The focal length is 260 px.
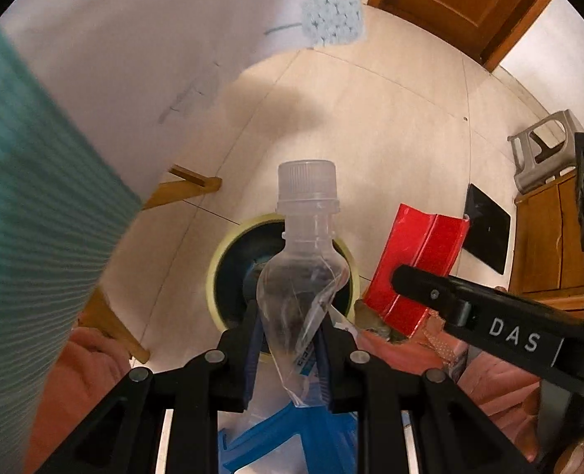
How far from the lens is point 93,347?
30.8cm

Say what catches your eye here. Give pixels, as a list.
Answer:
- crushed clear plastic bottle [302, 262]

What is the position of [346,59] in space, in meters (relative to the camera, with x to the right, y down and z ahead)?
(0.238, -0.772, 0.898)

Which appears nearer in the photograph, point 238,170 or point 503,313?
point 503,313

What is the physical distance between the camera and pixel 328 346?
86mm

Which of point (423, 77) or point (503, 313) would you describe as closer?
point (503, 313)

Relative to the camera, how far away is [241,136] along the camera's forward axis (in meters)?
0.757

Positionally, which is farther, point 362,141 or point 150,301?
point 362,141

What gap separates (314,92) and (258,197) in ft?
1.532

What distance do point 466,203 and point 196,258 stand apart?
3.056ft

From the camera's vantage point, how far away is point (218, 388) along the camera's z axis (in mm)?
66

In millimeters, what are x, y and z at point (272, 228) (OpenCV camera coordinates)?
(-37, -16, 482)

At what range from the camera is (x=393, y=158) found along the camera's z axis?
0.796m

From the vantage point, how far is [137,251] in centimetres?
64.8

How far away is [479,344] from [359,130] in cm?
85.3

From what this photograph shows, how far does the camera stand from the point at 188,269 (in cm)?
65.4

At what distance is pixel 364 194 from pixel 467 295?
2.308 ft

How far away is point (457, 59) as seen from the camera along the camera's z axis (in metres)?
1.057
